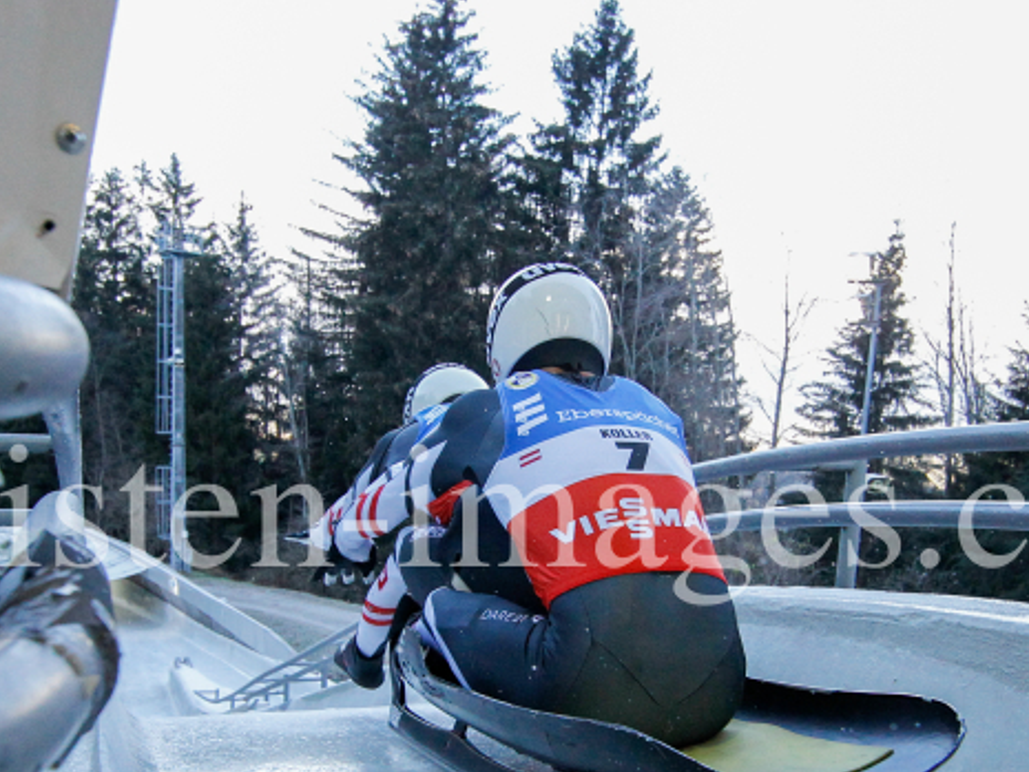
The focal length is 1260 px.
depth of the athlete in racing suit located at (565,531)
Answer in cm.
It's about 228.3 centimeters away.
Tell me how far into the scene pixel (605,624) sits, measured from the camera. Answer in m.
2.181 meters from the camera.
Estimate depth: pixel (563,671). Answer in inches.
86.4 inches or so.
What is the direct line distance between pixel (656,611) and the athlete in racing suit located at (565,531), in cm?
roughly 23.0 centimeters
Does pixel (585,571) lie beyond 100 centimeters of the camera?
Yes.
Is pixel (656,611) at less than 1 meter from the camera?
No.
